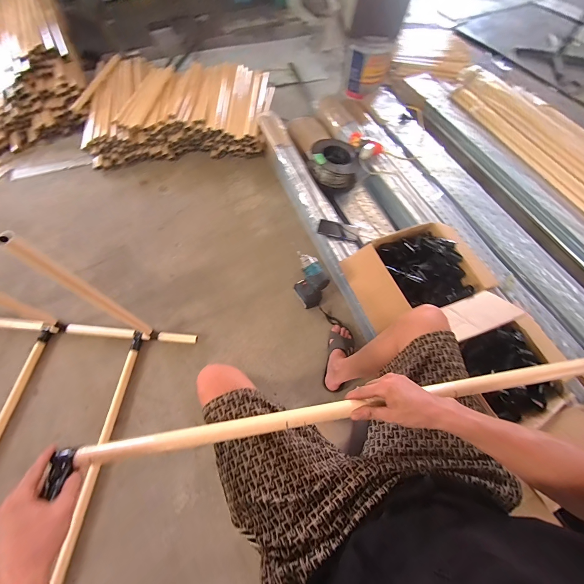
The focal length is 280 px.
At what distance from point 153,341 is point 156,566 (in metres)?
0.64

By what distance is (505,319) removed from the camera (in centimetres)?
82.4

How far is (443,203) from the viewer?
1268 millimetres

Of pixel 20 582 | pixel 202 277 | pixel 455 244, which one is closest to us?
pixel 20 582

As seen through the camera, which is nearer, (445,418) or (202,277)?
(445,418)

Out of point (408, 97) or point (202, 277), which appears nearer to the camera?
point (202, 277)

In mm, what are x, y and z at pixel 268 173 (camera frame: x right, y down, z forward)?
(-122, -604, 1412)

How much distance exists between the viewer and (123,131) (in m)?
1.36

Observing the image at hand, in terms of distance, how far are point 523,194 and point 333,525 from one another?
5.369 feet

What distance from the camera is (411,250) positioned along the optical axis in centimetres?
101.9

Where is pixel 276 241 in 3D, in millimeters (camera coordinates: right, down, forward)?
(-71, -227, 1249)

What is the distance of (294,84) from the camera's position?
5.582ft

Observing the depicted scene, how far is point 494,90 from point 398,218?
1.00m

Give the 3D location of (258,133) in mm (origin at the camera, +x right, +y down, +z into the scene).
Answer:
(-172, -804, 1402)

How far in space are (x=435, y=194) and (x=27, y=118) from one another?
6.922ft

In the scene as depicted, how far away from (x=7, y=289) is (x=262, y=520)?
1518 millimetres

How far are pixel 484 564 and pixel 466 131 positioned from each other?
73.24 inches

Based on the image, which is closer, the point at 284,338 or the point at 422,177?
the point at 284,338

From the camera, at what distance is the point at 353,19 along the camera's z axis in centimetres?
136.2

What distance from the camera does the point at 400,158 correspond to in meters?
1.37

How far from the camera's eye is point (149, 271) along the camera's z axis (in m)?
1.17

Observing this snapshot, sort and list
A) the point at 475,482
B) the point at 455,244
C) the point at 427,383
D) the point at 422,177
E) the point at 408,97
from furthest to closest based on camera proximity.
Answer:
the point at 408,97 > the point at 422,177 > the point at 455,244 > the point at 427,383 > the point at 475,482

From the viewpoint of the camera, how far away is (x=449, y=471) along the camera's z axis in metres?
0.45
